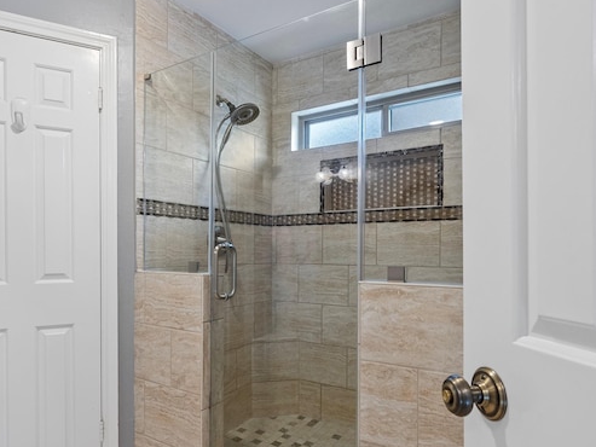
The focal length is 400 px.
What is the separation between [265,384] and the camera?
1940 millimetres

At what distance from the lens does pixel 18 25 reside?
1752 mm

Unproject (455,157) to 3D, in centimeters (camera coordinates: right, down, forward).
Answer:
(52, -22, 136)

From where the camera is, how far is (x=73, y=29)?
186cm

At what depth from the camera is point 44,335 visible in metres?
1.76

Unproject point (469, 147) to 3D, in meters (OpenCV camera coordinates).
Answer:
(0.27, -0.12, 0.64)

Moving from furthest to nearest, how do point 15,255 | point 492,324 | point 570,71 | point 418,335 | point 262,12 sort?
point 262,12 → point 15,255 → point 418,335 → point 492,324 → point 570,71

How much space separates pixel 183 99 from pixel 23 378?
4.85 feet

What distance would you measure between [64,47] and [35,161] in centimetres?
54

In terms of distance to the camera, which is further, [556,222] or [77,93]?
[77,93]

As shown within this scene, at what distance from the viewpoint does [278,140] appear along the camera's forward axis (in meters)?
1.95

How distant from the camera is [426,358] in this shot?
1.26m

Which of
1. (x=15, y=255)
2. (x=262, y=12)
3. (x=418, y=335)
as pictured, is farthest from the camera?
(x=262, y=12)

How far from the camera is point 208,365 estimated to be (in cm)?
176

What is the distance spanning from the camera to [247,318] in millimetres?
1926

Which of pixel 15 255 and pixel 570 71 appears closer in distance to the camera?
pixel 570 71

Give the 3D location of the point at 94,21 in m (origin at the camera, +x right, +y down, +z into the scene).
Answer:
(-0.96, -0.95, 1.93)

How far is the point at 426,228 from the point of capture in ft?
4.76

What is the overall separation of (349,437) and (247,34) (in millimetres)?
2426

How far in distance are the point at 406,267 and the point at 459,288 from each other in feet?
0.67

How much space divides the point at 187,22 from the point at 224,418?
6.98 feet

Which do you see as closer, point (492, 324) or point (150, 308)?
point (492, 324)

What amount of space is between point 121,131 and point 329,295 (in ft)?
4.20
